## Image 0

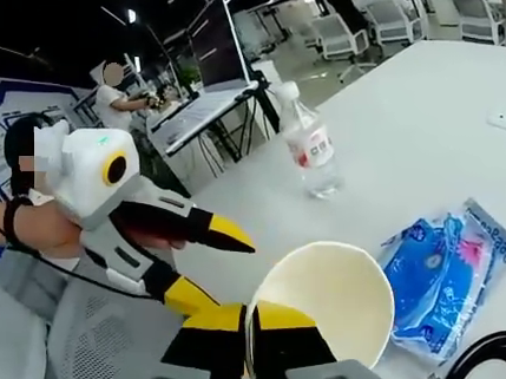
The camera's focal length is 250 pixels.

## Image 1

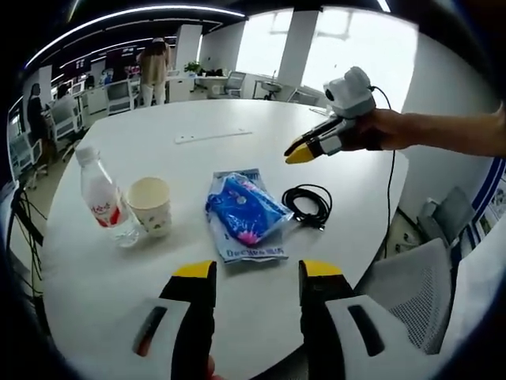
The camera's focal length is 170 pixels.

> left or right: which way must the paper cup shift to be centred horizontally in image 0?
left
